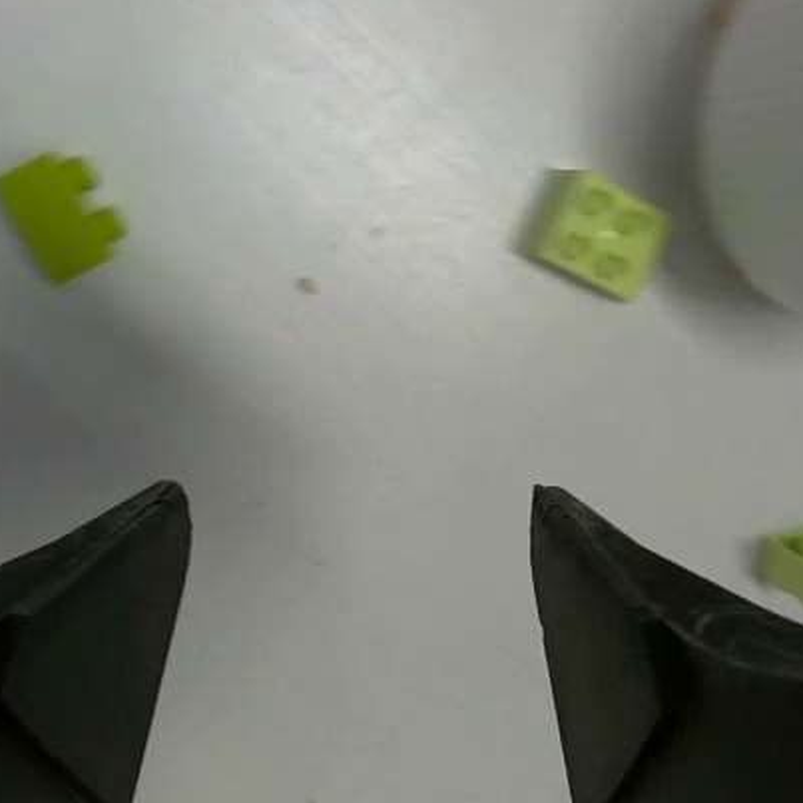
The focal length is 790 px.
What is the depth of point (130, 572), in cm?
11.7
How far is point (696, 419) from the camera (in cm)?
32.0
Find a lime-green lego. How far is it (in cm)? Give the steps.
Location: (70, 238)
Edge pixels: (32, 162), (92, 268)
Size in pixels = √((92 - 32)² + (268 - 162)²) = 122 px
Physical size ≈ 3.3 cm
Distance from the camera = focal length · physical size / size in pixels = 790 · 3.3 / 122 = 21.4 cm
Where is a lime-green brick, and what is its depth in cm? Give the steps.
Location: (602, 236)
Edge pixels: (580, 280), (624, 191)
Size in pixels = √((624 - 580)² + (280 - 191)²) = 99 px
Physical size ≈ 3.3 cm
Distance from the camera = focal length · physical size / size in pixels = 790 · 3.3 / 99 = 26.3 cm
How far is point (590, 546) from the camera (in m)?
0.108
